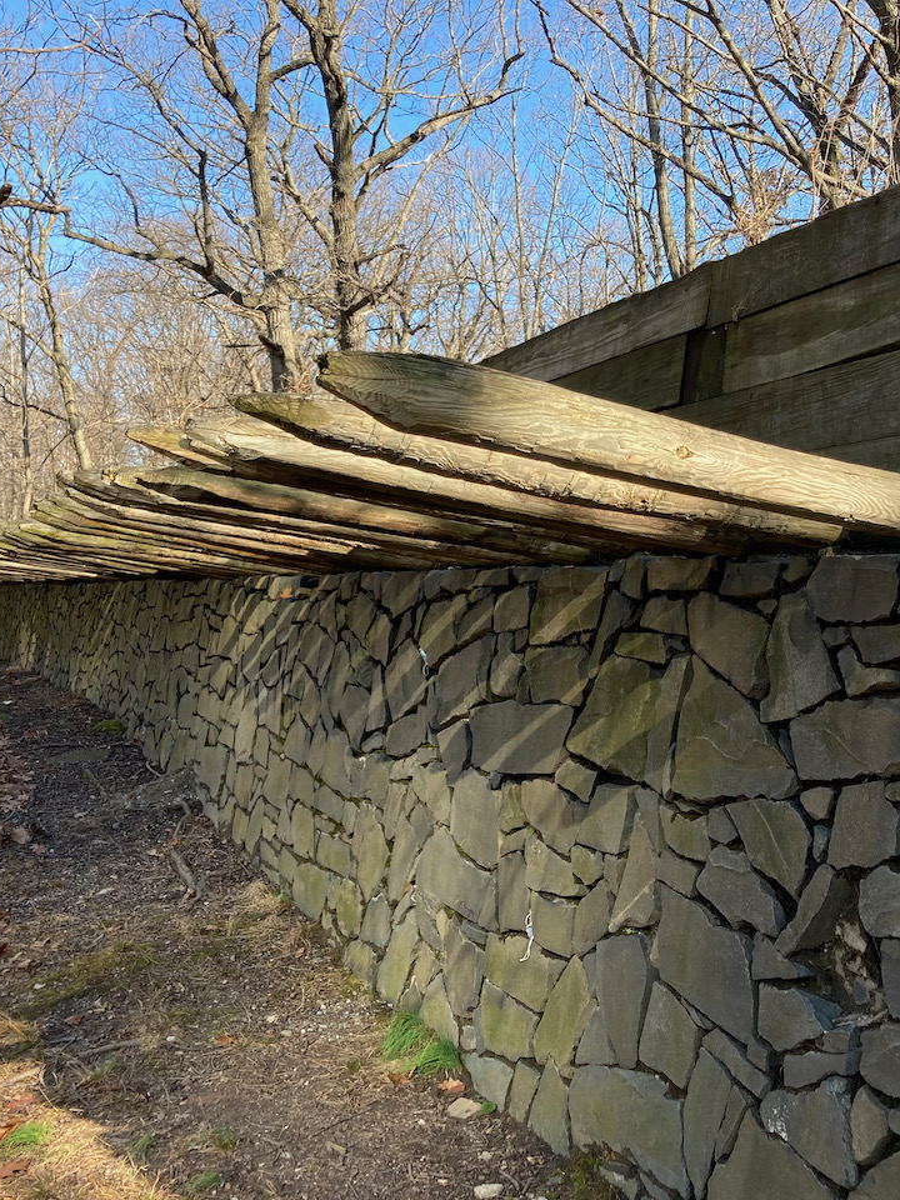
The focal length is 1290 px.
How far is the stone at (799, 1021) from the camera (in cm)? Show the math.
Edge pixels: (758, 1013), (840, 1013)
Physical size ≈ 16.9 cm
Apparent size = 840 - 758 = 82 px
Depth = focal length × physical size / apparent size = 1290 × 16.9 / 82 = 265.9 cm
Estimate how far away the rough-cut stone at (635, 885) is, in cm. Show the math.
Edge pixels: (642, 824), (614, 932)
Physical size ≈ 28.1 cm
Apparent size = √((642 - 614)² + (932 - 824)²) = 112 px
Depth = focal length × physical size / apparent size = 1290 × 28.1 / 112 = 323.7 cm
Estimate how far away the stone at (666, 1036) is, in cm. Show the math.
Edge pixels: (656, 982), (683, 1089)
Physical size ≈ 25.4 cm
Apparent size = √((683 - 656)² + (1089 - 982)²) = 110 px
Depth = focal length × physical size / apparent size = 1290 × 25.4 / 110 = 297.9 cm
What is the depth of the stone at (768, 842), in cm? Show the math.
Edge pixels: (752, 800), (796, 898)
Physical size ≈ 22.6 cm
Apparent size = √((796 - 752)² + (898 - 800)²) = 107 px
Depth = focal length × physical size / apparent size = 1290 × 22.6 / 107 = 272.5 cm
